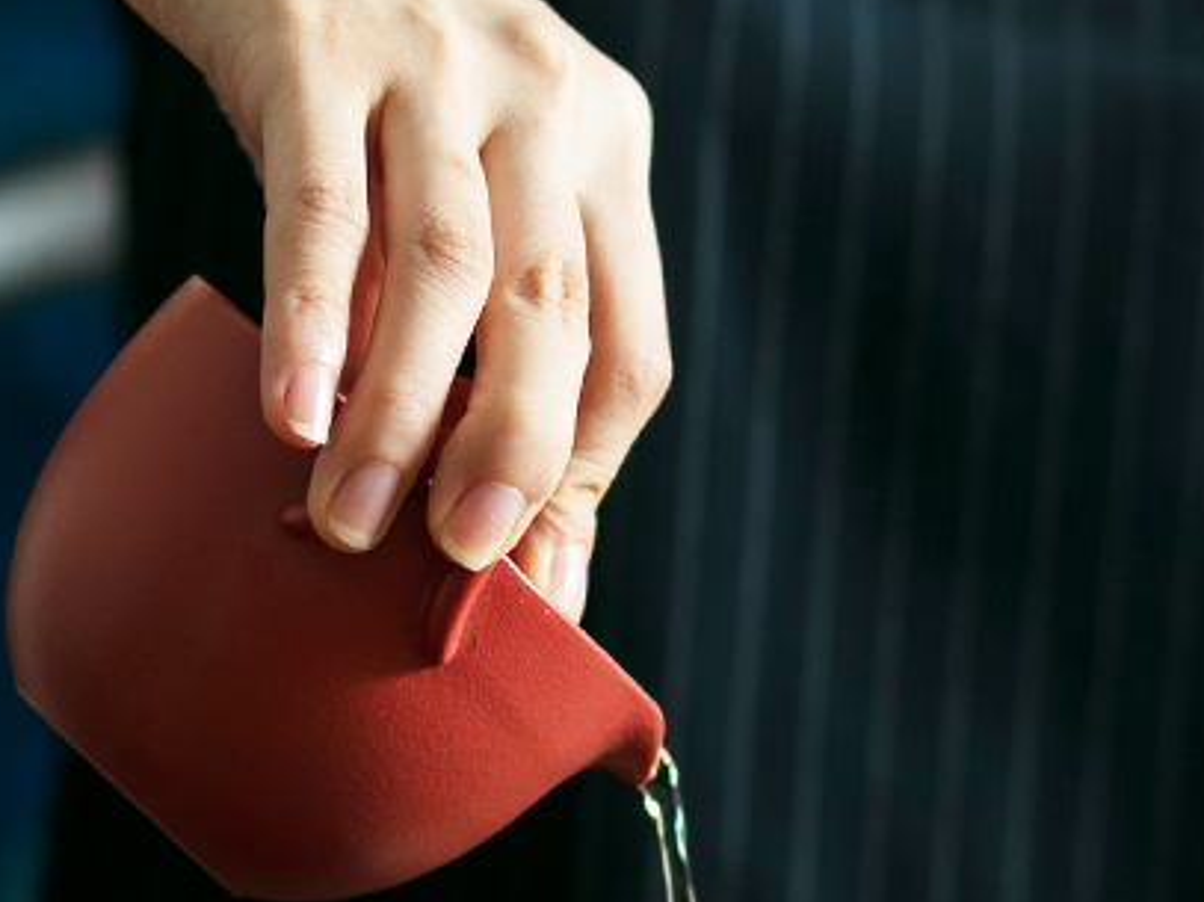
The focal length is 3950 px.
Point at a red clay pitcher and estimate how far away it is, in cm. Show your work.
Location: (288, 640)
Edge pixels: (45, 468), (519, 811)
Span in pixels = sqrt((519 - 45)^2 + (811 - 468)^2) = 585 px
Real span ≈ 9.0 cm
Depth = focal length * real span / span in pixels = 3950 * 9.0 / 585 = 60.8 cm
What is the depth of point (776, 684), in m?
0.875
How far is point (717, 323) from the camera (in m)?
0.868
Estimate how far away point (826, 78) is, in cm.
87.1
